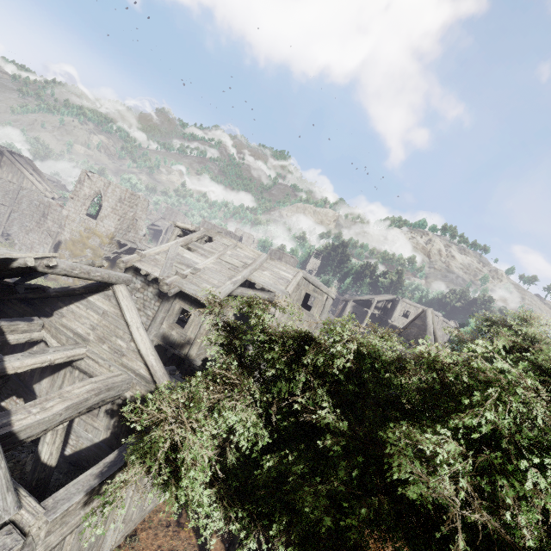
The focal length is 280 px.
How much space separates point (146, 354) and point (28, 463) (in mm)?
6012

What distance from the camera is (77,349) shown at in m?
9.45

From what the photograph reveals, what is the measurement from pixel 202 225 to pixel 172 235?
34.2m

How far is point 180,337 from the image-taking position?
12867 millimetres

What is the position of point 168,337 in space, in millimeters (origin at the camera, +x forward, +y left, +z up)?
(13078, 5088, -2922)

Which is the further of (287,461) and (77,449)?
(77,449)

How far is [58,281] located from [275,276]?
24.9m

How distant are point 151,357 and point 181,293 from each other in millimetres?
4519

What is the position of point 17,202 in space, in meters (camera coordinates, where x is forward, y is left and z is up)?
(33.56, 31.41, 8.86)

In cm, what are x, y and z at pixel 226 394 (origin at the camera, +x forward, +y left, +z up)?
(514, 91, -222)

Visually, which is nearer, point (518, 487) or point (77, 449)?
point (518, 487)

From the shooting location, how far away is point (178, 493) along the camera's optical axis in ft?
13.2

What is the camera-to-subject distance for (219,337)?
6.69 m

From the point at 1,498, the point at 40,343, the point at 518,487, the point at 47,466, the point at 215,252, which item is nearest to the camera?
the point at 518,487

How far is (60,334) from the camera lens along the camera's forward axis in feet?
32.7

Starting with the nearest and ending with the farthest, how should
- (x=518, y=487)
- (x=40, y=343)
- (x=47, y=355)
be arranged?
(x=518, y=487) → (x=47, y=355) → (x=40, y=343)

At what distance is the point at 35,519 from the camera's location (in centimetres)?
464

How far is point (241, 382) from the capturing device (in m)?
5.75

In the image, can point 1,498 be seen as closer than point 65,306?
Yes

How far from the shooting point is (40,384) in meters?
10.5

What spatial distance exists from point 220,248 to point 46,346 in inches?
366

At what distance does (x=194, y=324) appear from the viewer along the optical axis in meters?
12.9

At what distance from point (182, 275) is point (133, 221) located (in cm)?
2047
